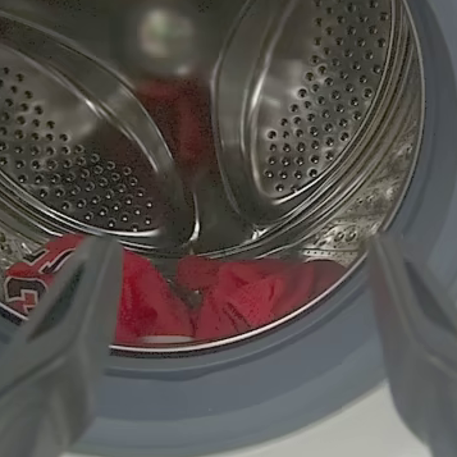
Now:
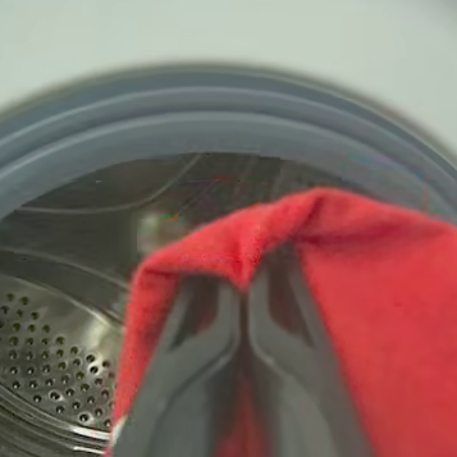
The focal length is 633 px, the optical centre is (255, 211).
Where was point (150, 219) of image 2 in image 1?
[156, 16]
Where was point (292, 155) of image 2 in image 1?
out of view
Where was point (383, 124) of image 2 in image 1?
out of view
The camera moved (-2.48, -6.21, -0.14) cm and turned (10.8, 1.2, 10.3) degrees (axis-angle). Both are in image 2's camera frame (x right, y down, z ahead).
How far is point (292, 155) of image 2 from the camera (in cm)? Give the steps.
In image 1: out of view, so can't triangulate
Estimated depth ≈ 25.8 cm
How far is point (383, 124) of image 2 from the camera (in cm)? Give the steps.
In image 1: out of view, so can't triangulate
Estimated depth ≈ 26.2 cm
